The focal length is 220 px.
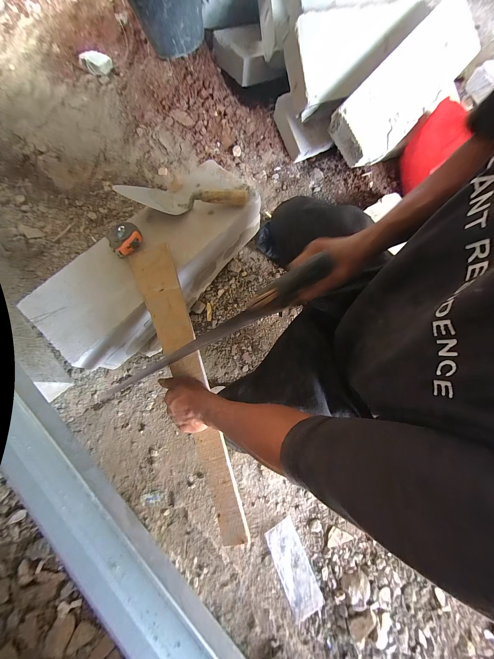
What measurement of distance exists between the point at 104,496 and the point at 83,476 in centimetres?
3.6

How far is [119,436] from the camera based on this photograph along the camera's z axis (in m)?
0.609

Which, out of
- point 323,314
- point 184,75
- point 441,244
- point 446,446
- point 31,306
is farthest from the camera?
point 184,75

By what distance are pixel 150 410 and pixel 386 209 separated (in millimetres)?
985

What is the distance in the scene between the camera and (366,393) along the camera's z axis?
29.0 cm

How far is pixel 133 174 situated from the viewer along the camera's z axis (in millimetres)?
852

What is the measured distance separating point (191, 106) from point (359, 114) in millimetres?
594

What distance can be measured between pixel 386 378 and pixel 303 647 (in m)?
0.732

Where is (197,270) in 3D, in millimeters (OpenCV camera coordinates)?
(-129, -154, 584)

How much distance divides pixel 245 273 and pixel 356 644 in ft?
3.278

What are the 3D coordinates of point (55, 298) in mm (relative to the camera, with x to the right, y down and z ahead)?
(-419, -67, 492)

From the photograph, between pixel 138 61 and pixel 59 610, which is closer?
pixel 59 610

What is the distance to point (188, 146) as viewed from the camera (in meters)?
0.850

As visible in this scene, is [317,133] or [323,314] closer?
[323,314]

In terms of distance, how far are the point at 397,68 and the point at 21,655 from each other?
183.8cm

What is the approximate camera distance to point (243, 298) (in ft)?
2.467

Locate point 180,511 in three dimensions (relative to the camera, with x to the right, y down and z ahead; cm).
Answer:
(-16.9, 46.4, 57.4)

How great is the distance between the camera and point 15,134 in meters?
0.874

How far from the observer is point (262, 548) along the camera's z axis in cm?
57.5

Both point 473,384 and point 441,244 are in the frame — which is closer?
point 473,384

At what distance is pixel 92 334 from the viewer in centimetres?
47.0

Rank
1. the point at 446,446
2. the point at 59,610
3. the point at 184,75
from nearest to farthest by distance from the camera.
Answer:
the point at 446,446 < the point at 59,610 < the point at 184,75

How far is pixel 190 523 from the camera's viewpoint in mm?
567
